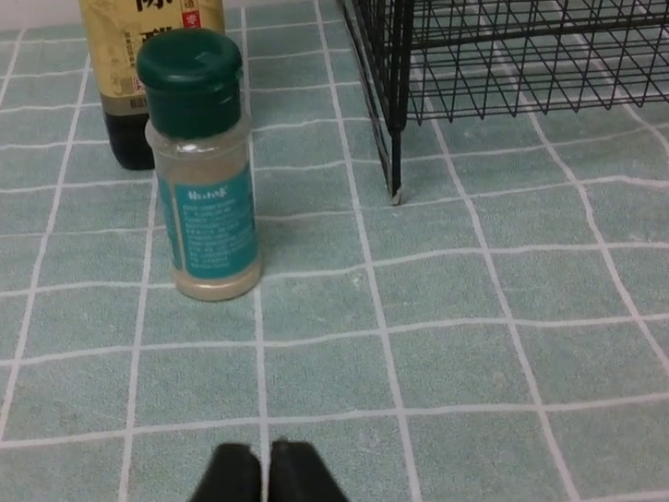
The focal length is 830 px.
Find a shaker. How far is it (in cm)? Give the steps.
Position in the image: (203, 167)
Edges: (184, 28), (221, 300)
Size in pixels = sqrt((221 - 184)^2 + (300 - 28)^2) = 275 px
Real size: about 10.8 cm
Depth = focal length * real size / size in pixels = 830 * 10.8 / 275 = 32.6 cm
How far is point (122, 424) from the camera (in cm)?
30.0
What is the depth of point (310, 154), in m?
0.420
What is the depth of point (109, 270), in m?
0.365
